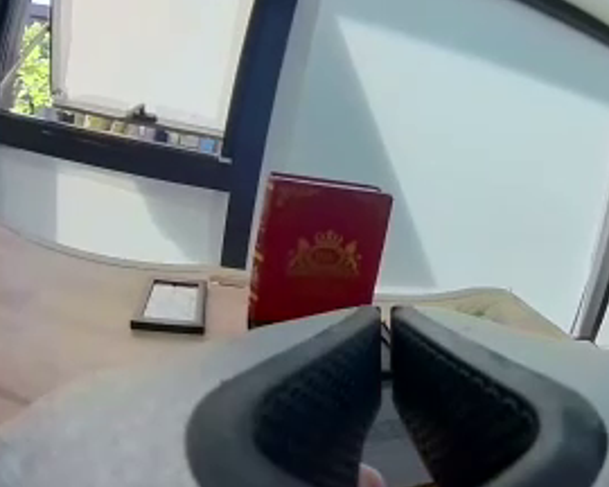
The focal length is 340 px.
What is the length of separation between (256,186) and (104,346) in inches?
24.05

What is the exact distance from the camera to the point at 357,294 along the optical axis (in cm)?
50.2

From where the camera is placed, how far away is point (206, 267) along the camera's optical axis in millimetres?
750

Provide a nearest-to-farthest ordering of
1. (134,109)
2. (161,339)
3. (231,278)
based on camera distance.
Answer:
(161,339)
(231,278)
(134,109)

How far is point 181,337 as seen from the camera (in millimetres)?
532

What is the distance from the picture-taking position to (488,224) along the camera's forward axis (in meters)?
1.181

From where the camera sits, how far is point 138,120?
1098 millimetres

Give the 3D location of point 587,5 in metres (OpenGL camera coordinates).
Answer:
(1.051, 0.843, -0.774)

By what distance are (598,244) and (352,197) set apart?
61.68 inches

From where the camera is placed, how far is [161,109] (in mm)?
1082

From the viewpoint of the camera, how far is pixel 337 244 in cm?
47.1

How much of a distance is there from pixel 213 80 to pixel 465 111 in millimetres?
871

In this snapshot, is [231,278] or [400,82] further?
[400,82]

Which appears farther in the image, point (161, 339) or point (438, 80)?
point (438, 80)

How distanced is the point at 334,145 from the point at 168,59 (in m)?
0.628

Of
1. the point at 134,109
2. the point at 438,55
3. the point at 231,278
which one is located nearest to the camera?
the point at 231,278

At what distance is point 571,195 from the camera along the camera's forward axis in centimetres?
116.9

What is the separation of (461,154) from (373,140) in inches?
13.00

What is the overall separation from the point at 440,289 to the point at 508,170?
1.737 ft

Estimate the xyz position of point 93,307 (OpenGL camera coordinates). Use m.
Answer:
(-0.338, -0.116, -0.546)

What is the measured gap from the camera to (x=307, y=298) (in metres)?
0.492

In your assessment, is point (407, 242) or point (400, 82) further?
point (407, 242)

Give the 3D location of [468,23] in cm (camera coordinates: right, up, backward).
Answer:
(54.1, 73.0, -89.1)
